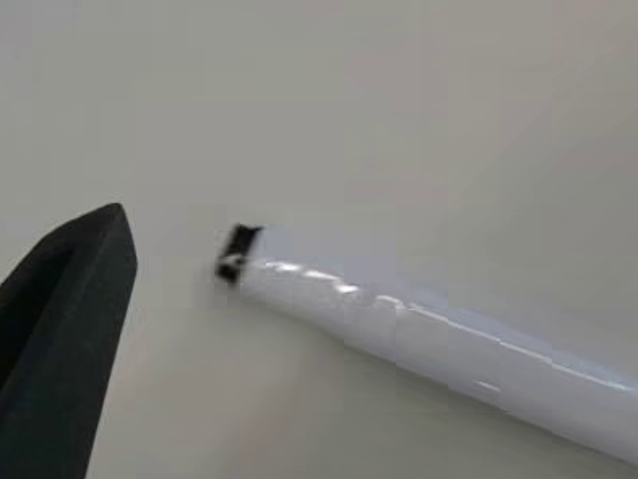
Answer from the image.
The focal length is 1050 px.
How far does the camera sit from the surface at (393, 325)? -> Roughly 20.4 centimetres from the viewpoint.
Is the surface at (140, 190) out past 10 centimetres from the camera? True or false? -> True
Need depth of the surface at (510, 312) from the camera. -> Close to 21.1 centimetres.
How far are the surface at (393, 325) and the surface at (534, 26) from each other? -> Roughly 7.0 centimetres in a straight line.
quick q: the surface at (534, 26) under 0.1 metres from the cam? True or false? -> False
